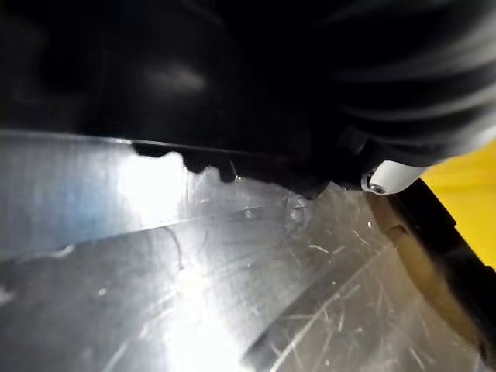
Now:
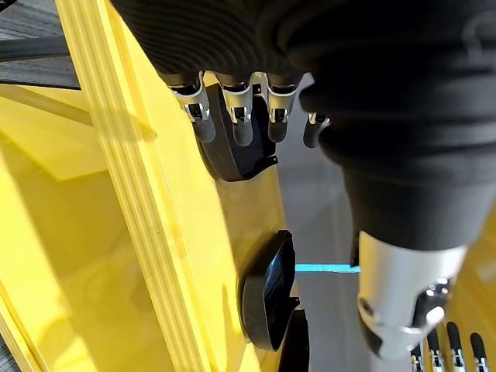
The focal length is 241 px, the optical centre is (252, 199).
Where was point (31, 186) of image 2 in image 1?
out of view
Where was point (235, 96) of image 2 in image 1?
moved
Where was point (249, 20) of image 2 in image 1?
moved
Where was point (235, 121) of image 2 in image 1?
moved
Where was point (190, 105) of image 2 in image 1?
moved
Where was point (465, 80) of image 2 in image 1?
moved
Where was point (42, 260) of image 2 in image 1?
out of view
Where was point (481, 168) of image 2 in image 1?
moved
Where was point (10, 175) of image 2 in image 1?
out of view
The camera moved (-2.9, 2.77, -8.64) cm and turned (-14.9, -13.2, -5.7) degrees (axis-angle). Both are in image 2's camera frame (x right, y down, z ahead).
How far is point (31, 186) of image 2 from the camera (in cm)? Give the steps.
Match in image 1: out of view, so can't triangulate
Depth ≈ 42.7 cm
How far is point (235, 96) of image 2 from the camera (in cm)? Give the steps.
Match in image 1: it moved, so can't triangulate
Depth ≈ 14.0 cm
